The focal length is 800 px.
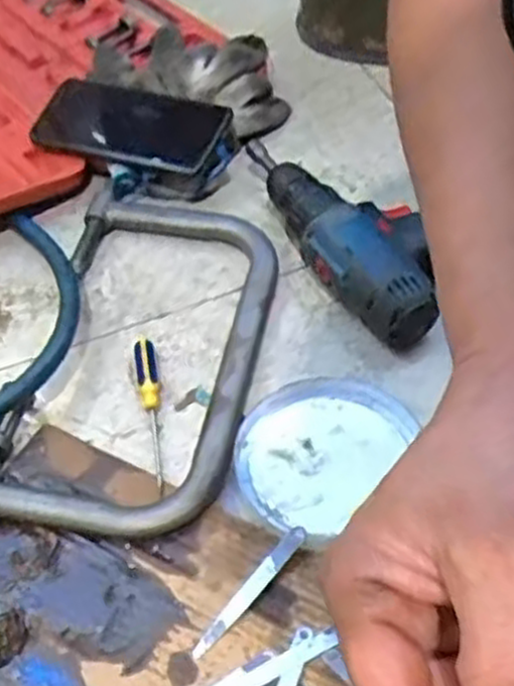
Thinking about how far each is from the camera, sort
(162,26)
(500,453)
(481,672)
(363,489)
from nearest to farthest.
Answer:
(481,672)
(500,453)
(363,489)
(162,26)

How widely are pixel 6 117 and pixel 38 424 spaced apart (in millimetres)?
332

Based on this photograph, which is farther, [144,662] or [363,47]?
[363,47]

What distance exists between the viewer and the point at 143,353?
562 millimetres

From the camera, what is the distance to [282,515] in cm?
49.3

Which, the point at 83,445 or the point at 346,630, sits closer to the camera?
the point at 346,630

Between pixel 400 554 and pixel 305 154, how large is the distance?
55.2cm

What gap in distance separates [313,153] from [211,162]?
10.9 cm

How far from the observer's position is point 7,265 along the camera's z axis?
2.122 feet

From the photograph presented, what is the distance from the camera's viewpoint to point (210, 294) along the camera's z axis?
2.066 ft

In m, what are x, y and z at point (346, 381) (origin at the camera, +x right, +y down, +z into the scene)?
(0.062, 0.029, 0.562)

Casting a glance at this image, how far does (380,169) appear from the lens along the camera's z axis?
714 mm

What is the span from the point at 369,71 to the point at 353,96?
37 millimetres

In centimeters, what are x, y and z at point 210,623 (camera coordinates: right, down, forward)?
(-2.7, 16.3, 44.7)

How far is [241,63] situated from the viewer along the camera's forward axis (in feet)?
2.427

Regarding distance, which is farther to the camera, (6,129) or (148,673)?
(6,129)

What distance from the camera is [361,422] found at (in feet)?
1.771

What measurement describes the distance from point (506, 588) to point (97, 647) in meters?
0.314

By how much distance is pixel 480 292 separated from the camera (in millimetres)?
263

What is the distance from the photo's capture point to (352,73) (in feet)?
2.675

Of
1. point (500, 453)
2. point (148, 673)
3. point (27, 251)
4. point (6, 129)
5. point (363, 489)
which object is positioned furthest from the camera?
point (6, 129)

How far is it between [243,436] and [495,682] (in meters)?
0.349

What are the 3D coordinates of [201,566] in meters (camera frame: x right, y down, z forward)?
(-0.034, 0.136, 0.470)
